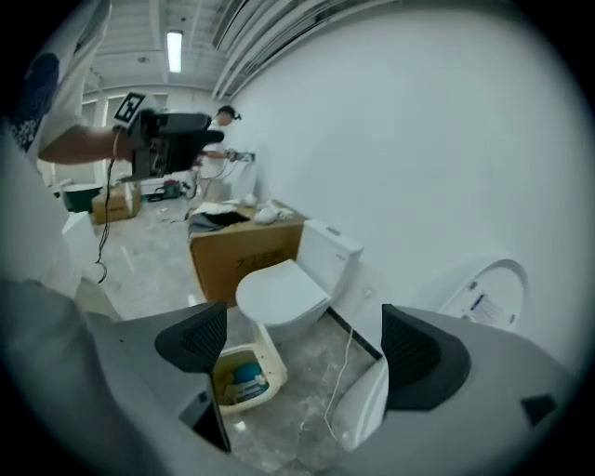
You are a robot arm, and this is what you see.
<question>Check which of the point at <322, 342> and the point at <263, 147> is farther from the camera.</question>
<answer>The point at <263, 147>.</answer>
<question>How far does the point at <318, 216> lie from the point of view of this shot? (Unit: millimeters) Roughly is fine.</question>
<answer>1014 mm.</answer>
<question>What's the distance to the point at <244, 149> from the camera position? (Unit: millimeters) Roughly is fine.</question>
<answer>2013 mm.</answer>
<question>From the camera's point of view, is the point at <276, 356> more than 500 mm away?</question>
<answer>No.</answer>
<question>What's the depth to the point at <382, 213>? (Unit: millimeters) Roughly is fine.</question>
<answer>660 mm.</answer>
<question>From where this photo was taken, how far away is the point at <239, 243>? (Unit: millimeters) Roughly is fine.</question>
<answer>749 mm.</answer>
